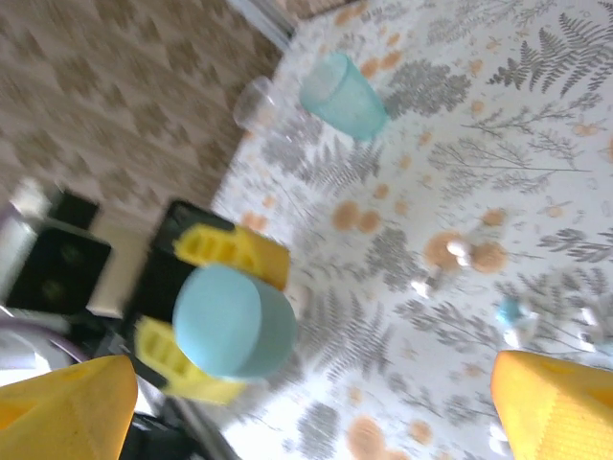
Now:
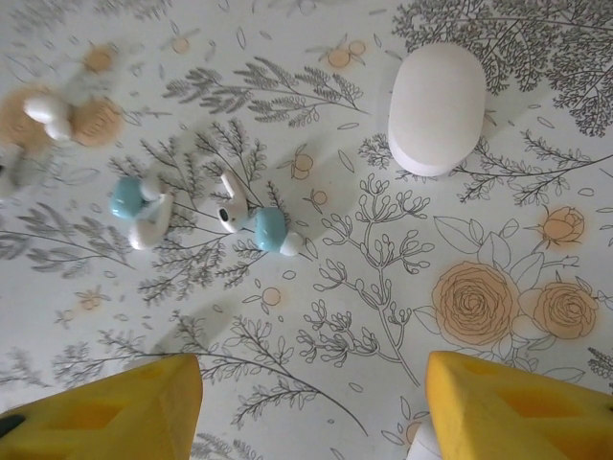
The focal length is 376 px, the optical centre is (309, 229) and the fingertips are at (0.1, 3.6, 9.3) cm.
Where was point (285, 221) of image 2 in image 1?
out of view
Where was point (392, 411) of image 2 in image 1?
out of view
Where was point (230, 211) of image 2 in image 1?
[591, 336]
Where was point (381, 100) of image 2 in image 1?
out of view
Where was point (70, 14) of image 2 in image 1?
[476, 190]
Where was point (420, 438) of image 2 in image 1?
out of view
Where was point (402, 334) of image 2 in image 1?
out of view
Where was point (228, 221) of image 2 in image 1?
[589, 344]
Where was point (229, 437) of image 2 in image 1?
out of view
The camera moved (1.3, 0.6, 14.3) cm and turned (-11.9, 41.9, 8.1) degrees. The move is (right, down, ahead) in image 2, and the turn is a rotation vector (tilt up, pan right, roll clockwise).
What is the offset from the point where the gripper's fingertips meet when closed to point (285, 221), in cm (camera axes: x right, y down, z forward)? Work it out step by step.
Same point in image 1: out of view, so can't triangulate
Depth ≈ 19.0 cm
Right of the camera = (x − centre x) × depth ÷ focal length = (285 − 309) × 19.0 ÷ 376 = -1.2 cm
Down from the camera = (y − centre y) × depth ÷ focal length = (221 − 229) × 19.0 ÷ 376 = -0.4 cm
From the fingertips = (right, down, depth) − fingertips = (-1.2, -0.4, 19.0) − (0.1, 3.6, 9.3) = (-1.3, -4.0, 9.7) cm
Would closing now pinch that exact spot? no
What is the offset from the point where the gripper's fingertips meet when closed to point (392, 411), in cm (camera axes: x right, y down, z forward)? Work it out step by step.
Same point in image 1: out of view, so can't triangulate
Depth ≈ 17.3 cm
Right of the camera = (x − centre x) × depth ÷ focal length = (392 − 309) × 17.3 ÷ 376 = 3.8 cm
Down from the camera = (y − centre y) × depth ÷ focal length = (411 − 229) × 17.3 ÷ 376 = 8.4 cm
From the fingertips = (right, down, depth) − fingertips = (3.8, 8.4, 17.3) − (0.1, 3.6, 9.3) = (3.7, 4.8, 8.0) cm
Would closing now pinch that exact spot? no
